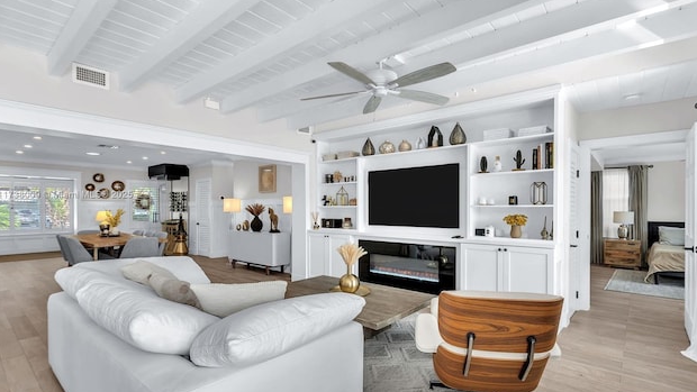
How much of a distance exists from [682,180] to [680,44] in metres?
6.01

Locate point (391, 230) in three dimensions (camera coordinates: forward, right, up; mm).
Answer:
(5270, 638, -514)

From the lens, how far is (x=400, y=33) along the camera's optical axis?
2.71m

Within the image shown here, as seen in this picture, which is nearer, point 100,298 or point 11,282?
point 100,298

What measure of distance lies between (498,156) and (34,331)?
5.28 metres

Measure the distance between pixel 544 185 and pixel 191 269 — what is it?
12.6 ft

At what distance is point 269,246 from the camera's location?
21.9ft

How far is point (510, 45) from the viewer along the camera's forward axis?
275 centimetres

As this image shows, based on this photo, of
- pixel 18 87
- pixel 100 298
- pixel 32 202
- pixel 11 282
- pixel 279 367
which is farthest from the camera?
pixel 32 202

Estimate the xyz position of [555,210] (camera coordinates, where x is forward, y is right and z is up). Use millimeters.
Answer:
(3684, 2135, -151)

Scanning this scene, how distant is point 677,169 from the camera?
740 centimetres

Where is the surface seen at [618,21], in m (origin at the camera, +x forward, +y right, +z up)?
(2.34, 1.77, 1.14)

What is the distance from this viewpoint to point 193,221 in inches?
380

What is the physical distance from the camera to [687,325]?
353 centimetres

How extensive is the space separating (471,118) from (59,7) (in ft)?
13.6

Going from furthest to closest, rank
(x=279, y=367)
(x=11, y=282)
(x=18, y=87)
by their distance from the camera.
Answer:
(x=11, y=282) → (x=18, y=87) → (x=279, y=367)

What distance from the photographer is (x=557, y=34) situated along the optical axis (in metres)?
2.51

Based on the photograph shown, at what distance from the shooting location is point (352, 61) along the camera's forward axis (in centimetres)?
304

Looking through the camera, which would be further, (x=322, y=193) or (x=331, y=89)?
(x=322, y=193)

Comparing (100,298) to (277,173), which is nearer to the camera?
(100,298)

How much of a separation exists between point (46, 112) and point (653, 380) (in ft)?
18.0

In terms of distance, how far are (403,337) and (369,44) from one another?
2647 mm

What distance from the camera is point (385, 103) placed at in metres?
4.42
